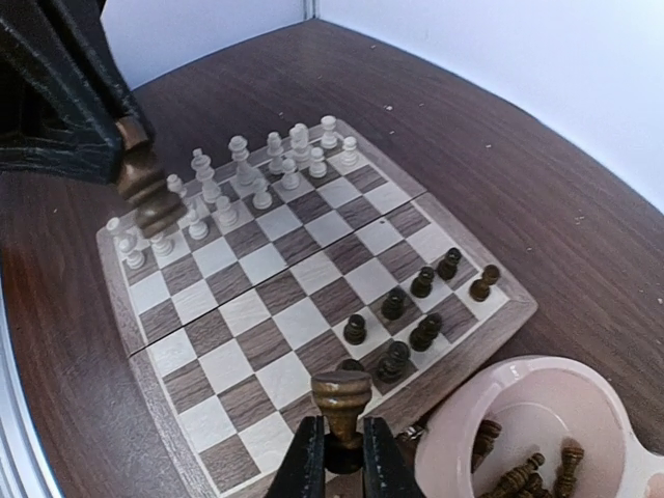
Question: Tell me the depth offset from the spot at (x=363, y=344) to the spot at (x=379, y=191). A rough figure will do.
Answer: About 8 centimeters

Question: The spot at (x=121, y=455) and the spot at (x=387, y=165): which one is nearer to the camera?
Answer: The spot at (x=121, y=455)

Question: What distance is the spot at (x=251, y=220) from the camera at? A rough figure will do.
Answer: About 29 centimeters

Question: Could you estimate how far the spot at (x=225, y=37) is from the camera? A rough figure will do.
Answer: About 59 centimeters

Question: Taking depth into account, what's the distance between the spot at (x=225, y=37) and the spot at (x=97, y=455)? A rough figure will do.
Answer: About 70 centimeters

